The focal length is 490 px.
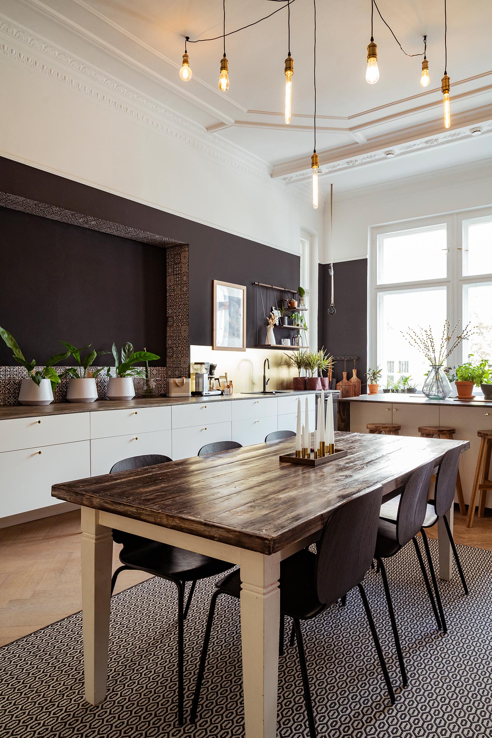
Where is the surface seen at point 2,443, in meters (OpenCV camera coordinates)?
(-1.58, 0.48, 3.18)

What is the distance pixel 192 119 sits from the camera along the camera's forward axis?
5113mm

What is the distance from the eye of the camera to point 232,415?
4984 mm

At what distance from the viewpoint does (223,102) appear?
4.84m

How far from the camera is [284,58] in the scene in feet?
13.7

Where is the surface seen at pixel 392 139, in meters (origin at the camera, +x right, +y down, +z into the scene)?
(1.67, -2.62, 5.59)

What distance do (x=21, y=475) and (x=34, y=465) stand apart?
0.11 m

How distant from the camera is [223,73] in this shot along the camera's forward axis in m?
2.46

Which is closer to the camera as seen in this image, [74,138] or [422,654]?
[422,654]

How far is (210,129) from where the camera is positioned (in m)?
5.30

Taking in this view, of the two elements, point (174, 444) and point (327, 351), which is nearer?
point (174, 444)

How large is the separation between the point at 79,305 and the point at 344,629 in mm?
3493

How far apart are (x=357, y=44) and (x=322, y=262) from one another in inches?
152

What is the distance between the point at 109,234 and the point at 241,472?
3.46m

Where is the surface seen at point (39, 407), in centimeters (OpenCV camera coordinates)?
(-158, 30, 376)

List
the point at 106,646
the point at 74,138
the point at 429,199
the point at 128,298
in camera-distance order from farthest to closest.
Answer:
1. the point at 429,199
2. the point at 128,298
3. the point at 74,138
4. the point at 106,646

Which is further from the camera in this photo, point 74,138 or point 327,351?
point 327,351

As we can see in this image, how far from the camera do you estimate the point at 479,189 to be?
637 centimetres

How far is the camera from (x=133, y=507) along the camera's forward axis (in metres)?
1.63

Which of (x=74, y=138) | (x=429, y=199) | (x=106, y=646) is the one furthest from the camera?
(x=429, y=199)

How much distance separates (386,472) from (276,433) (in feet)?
4.40

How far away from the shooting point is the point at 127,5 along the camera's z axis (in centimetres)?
353

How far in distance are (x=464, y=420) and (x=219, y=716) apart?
133 inches
